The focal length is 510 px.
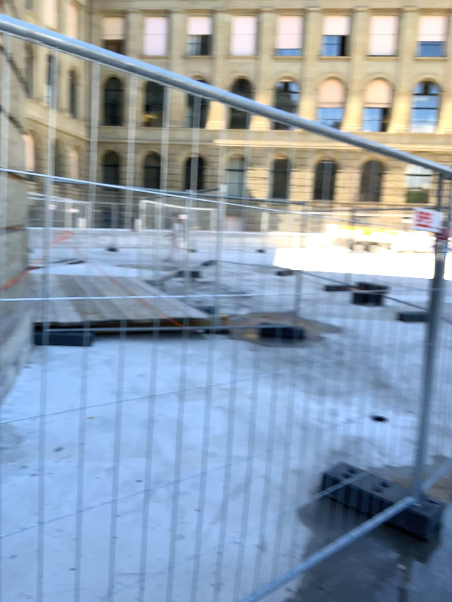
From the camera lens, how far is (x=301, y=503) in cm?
301

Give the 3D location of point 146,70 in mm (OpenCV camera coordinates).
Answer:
(-214, -603, 1337)

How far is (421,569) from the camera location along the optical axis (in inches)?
98.7

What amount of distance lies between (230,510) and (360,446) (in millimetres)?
1295

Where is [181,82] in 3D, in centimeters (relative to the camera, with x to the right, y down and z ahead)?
(-12, -57, 134)

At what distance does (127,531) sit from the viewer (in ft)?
8.58

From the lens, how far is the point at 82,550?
8.09 ft

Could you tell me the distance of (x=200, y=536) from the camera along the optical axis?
2.63 metres

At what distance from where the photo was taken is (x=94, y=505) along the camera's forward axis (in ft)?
9.26

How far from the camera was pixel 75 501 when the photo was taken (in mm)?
2861

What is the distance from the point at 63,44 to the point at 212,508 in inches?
97.8

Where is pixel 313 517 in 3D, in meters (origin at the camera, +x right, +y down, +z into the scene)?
(0.49, 1.24, 2.89)

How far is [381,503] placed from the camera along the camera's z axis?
296 centimetres

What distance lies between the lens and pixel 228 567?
244 cm
